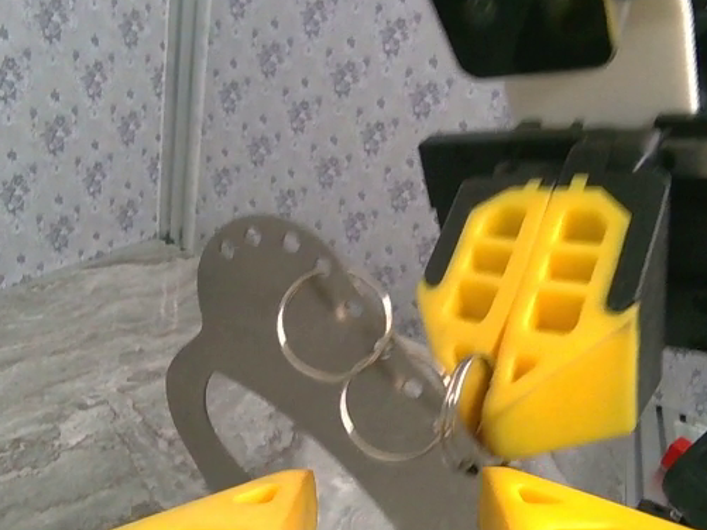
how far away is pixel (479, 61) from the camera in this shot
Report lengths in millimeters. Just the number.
148
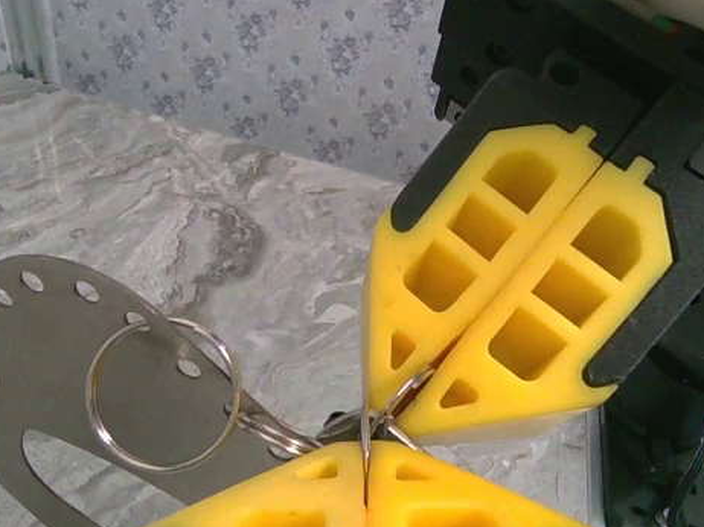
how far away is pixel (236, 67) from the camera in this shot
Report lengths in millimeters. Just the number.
734
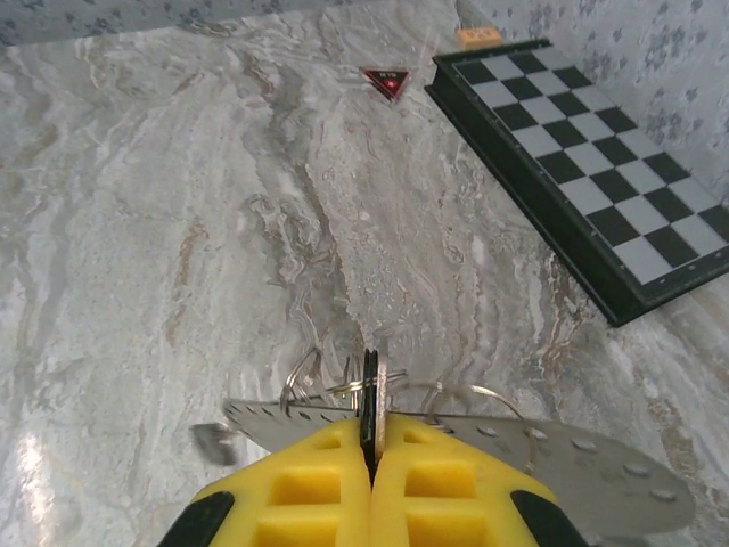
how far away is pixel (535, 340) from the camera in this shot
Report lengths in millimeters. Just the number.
385
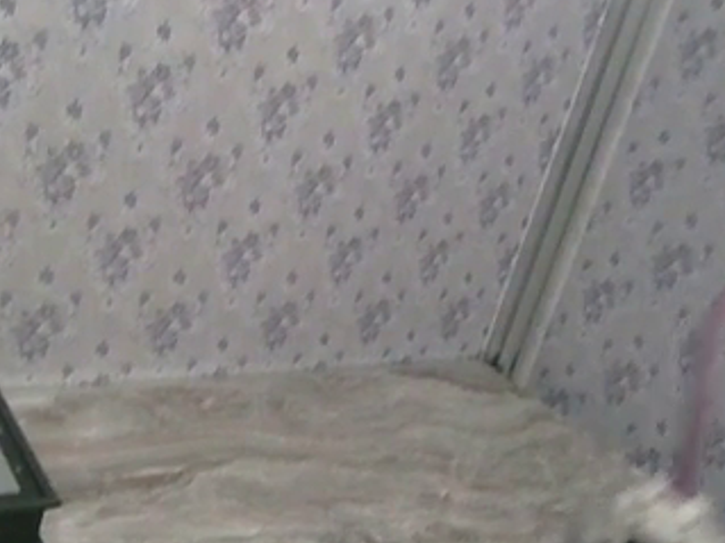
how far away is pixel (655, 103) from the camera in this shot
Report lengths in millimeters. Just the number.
920
